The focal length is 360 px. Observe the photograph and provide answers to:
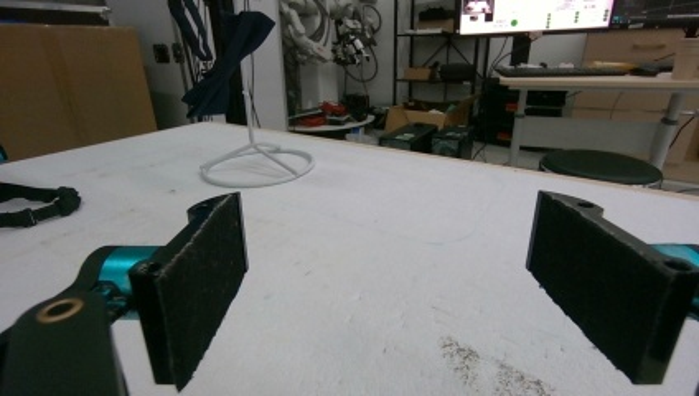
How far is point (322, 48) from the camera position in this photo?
2834 mm

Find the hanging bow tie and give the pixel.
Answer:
(228, 50)

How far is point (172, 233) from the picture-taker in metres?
0.296

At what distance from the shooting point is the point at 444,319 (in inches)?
7.74

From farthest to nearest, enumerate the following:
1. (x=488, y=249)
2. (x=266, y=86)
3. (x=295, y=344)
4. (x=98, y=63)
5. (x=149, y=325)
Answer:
(x=266, y=86) → (x=98, y=63) → (x=488, y=249) → (x=295, y=344) → (x=149, y=325)

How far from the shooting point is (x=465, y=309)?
203 mm

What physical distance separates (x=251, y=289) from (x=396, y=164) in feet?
0.877

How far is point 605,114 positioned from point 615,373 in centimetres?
231.8

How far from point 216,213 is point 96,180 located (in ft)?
1.413

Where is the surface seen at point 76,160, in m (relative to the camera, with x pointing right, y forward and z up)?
(-0.387, 0.503, 0.051)

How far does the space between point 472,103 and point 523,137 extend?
1.017 meters

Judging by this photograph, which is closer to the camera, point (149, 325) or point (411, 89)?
point (149, 325)

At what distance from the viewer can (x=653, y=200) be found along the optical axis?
32.5cm

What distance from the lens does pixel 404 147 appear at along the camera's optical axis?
1665 millimetres

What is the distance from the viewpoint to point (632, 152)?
5.252 feet

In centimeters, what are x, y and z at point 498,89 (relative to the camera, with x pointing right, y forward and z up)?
(107.4, 257.4, 77.3)

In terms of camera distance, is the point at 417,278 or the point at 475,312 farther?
the point at 417,278

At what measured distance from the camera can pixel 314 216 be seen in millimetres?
318
